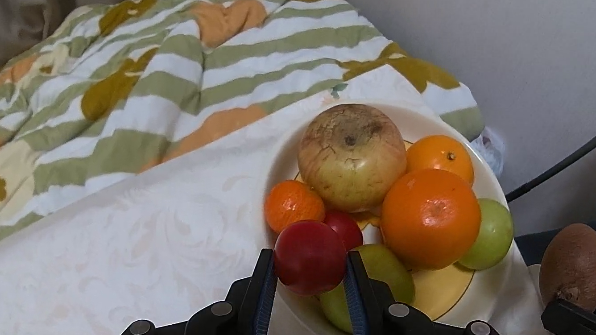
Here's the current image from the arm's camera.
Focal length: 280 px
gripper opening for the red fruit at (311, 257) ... 29 millimetres
